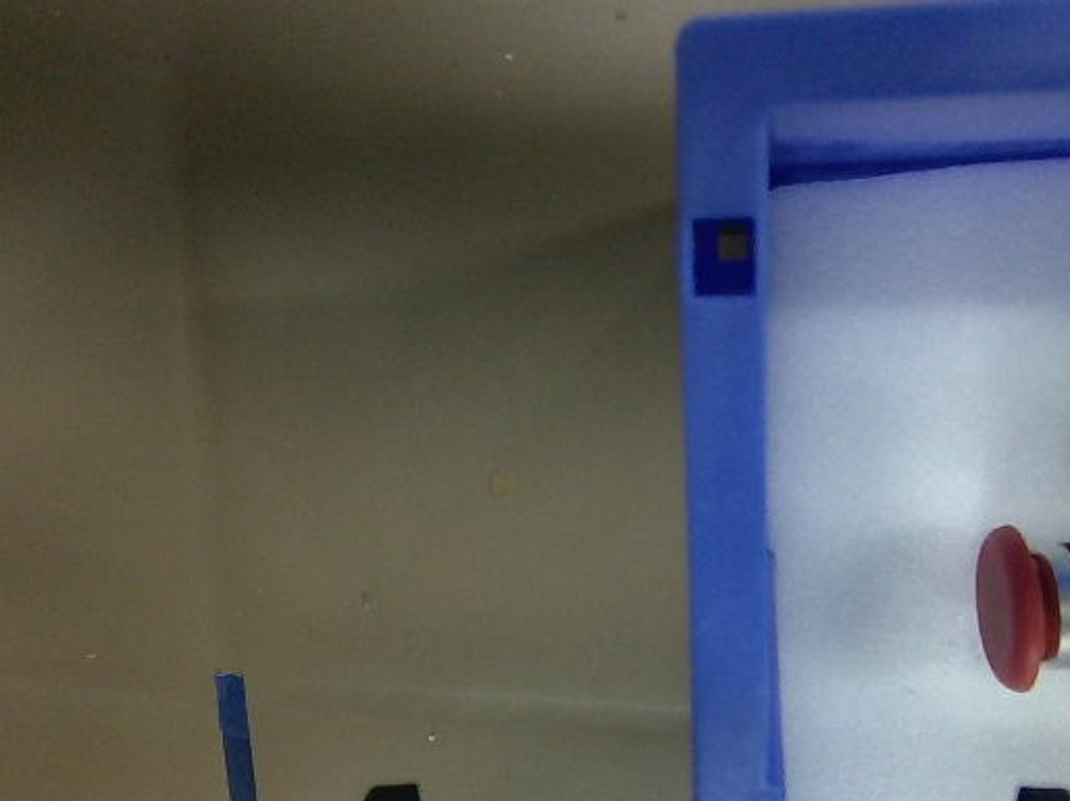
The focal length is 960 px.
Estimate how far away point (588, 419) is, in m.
0.276
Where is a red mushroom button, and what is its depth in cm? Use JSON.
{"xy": [1018, 608], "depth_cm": 21.8}
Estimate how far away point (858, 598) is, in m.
0.260
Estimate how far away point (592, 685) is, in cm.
29.7
